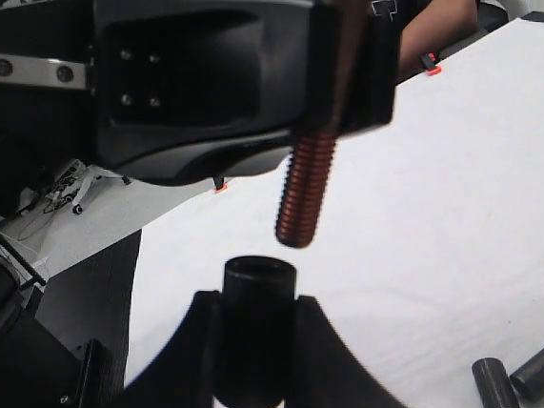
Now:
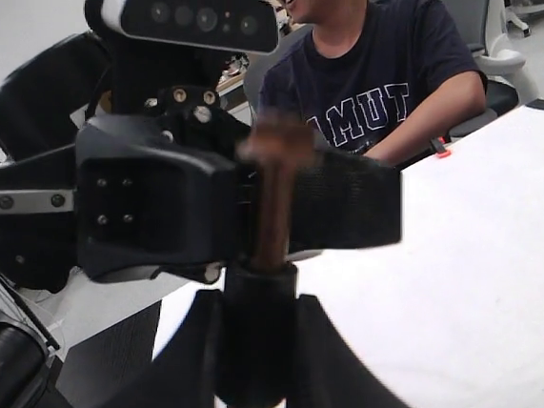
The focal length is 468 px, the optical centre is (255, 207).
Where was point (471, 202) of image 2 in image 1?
[462, 117]
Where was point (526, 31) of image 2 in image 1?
out of view
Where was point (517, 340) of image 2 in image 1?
[508, 252]
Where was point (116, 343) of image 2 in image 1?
[96, 272]
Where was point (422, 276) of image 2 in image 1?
[410, 194]
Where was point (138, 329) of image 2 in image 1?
[118, 257]
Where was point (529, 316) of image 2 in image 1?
[520, 228]
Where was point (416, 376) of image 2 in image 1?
[402, 291]
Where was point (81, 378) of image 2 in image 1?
[61, 307]
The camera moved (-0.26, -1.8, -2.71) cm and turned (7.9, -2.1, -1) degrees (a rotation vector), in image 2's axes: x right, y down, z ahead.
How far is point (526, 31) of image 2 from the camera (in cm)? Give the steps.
In image 1: out of view, so can't triangulate
Estimated depth ~ 288.0 cm
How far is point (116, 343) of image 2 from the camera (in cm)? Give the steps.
In image 1: (96, 272)
Lens distortion: small
Without the rotation = (96, 272) rotated by (-7.9, 2.1, 1) degrees = (109, 336)
Parallax in x = 109 - 116 = -7 px, too small to triangulate
Estimated depth ~ 67.4 cm
